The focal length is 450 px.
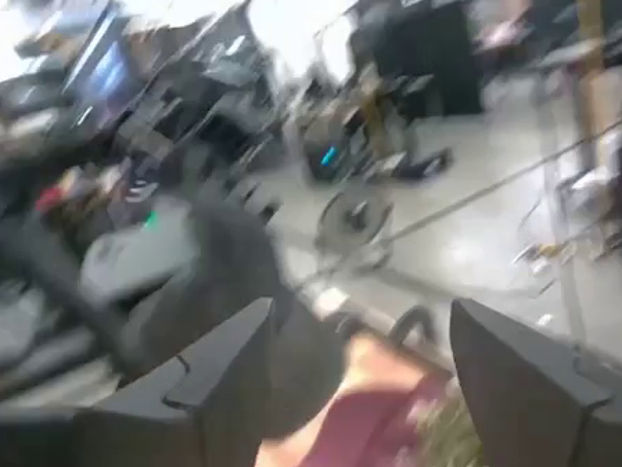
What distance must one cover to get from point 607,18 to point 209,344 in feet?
10.116

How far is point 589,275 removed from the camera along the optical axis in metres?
2.263

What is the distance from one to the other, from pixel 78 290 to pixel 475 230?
115.94 inches

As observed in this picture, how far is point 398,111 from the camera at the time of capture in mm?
5050

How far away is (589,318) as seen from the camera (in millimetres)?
1961

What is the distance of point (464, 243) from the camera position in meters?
3.045

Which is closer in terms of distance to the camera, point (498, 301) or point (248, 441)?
point (248, 441)

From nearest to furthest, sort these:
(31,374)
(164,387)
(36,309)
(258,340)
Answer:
(164,387) < (258,340) < (31,374) < (36,309)

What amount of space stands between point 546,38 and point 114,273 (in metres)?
2.803

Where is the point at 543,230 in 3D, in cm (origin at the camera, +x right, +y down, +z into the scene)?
(151.8, -1.8, 287.1)

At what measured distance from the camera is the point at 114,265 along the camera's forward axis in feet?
3.805

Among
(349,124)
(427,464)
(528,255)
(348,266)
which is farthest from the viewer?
(349,124)

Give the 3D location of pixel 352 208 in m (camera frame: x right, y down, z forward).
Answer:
(0.307, -0.181, 3.291)

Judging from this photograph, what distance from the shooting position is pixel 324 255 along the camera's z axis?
328.4cm

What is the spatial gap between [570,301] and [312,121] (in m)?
3.715

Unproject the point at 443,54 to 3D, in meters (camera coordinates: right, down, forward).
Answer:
(1.415, -1.895, 4.742)

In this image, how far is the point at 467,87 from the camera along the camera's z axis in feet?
15.610

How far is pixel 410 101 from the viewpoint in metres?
4.969

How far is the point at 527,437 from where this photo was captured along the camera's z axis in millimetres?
73

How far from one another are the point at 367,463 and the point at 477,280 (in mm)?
2225

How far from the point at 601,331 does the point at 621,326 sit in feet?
0.271

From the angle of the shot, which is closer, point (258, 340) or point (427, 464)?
point (258, 340)
